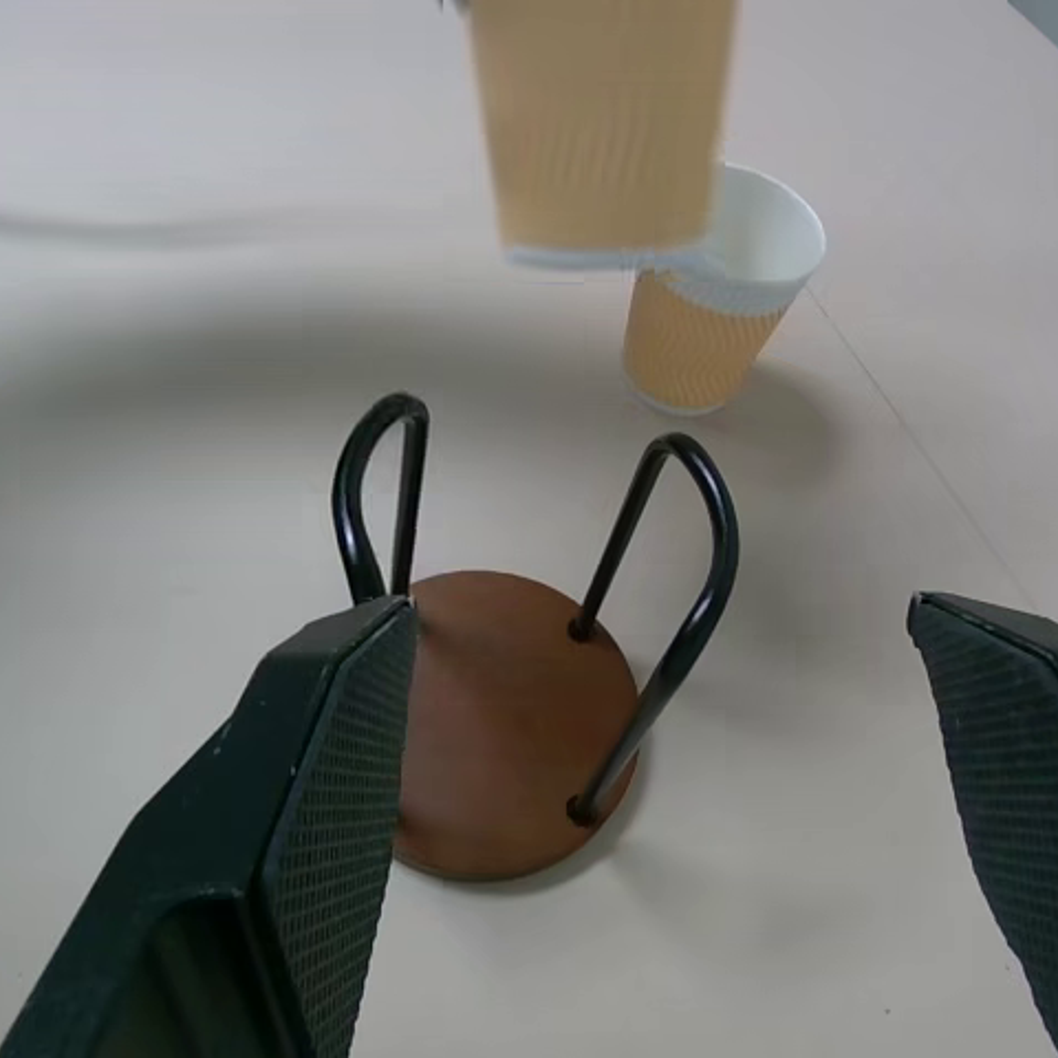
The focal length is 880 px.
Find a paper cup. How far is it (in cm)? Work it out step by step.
Location: (704, 318)
Edge pixels: (646, 399), (782, 185)
Span in pixels = √((782 − 646)² + (399 − 185)²) = 254 px
True span ≈ 10.3 cm
Depth = focal length × true span ÷ span in pixels = 880 × 10.3 ÷ 254 = 35.7 cm
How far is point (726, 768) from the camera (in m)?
0.292
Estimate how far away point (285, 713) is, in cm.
7.1
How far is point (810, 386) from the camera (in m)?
0.415
